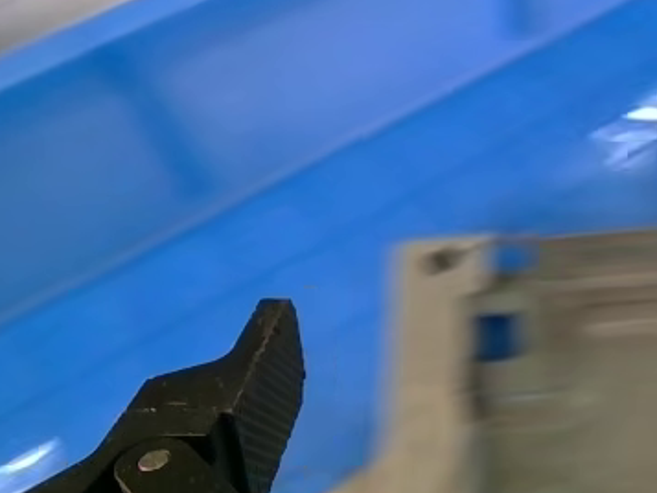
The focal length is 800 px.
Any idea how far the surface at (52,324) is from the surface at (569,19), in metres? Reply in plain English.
~0.262 meters
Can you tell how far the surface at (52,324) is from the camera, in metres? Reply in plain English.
About 0.351 meters.
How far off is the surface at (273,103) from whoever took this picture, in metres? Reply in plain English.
I'd estimate 0.337 meters.
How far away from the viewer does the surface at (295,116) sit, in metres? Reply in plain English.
Depth: 0.346 meters.
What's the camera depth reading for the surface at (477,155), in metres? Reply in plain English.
The depth is 0.342 meters.
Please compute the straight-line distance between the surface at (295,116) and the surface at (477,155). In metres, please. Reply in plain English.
Approximately 0.078 meters.
